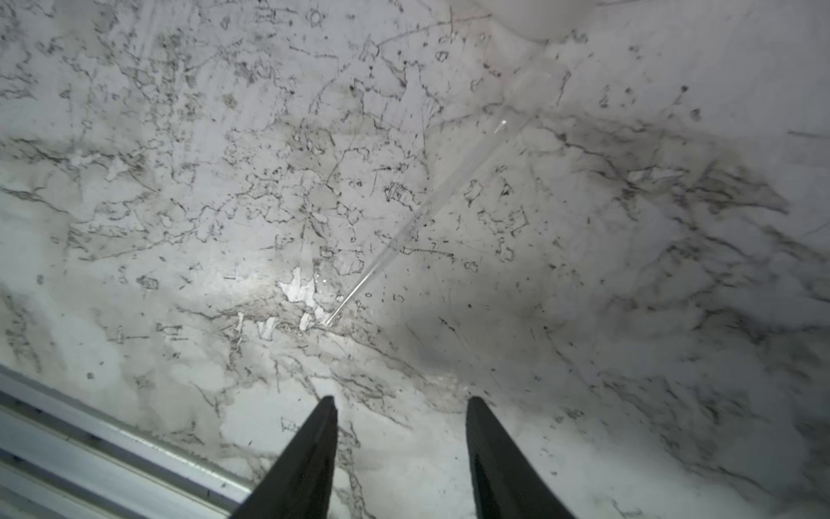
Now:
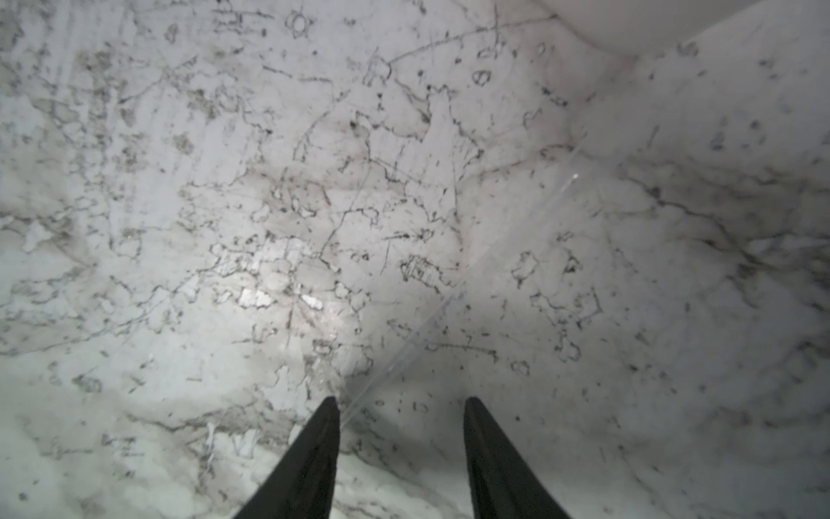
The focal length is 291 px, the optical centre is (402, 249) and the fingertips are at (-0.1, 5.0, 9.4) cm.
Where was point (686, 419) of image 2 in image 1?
[591, 305]
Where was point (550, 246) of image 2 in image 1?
[491, 175]
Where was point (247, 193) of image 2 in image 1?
[275, 137]
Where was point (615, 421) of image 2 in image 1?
[540, 307]
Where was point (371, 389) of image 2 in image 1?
[362, 284]
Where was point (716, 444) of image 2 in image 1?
[613, 324]
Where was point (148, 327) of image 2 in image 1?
[196, 237]
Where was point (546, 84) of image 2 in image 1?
[486, 61]
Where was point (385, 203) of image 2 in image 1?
[374, 145]
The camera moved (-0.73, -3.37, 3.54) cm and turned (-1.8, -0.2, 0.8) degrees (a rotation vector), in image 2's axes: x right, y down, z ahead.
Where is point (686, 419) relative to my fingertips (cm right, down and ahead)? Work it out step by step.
Same point in image 1: (591, 305)
Lens distortion: small
With the camera's turn undone = (591, 305) rotated by (1.8, 0.2, -0.8) degrees = (592, 293)
Shift in y = 293 - 419 = -126 px
Pixels from centre = 293 - 249 = 44 px
Depth = (focal length * move down - pixels from centre * move ahead) / shift = (291 * (-3.37) - 44 * 3.54) / (-126) = (-980.67 - 155.76) / (-126) = -1136.43 / (-126) = 9.0 cm
Right of the camera: about 8.9 cm
Down from the camera: about 5.0 cm
From the fingertips = (right, down, depth) - fingertips = (8.9, 5.0, 9.0) - (-0.1, 5.0, 9.4) = (9.0, 0.0, -0.4) cm
Between the fingers? no
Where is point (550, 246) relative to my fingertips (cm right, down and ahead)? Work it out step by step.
Same point in image 1: (491, 175)
Lens distortion: small, but non-square pixels can throw off triangulation
Depth: about 9.1 cm
Right of the camera = (x - centre x) * depth / focal length = (550 - 402) * 9.1 / 291 = 4.6 cm
Down from the camera = (y - centre y) * depth / focal length = (246 - 249) * 9.1 / 291 = -0.1 cm
From the fingertips = (right, down, depth) - fingertips = (4.6, -0.1, 9.1) - (-0.1, 5.0, 9.4) = (4.7, -5.1, -0.3) cm
Between the fingers? no
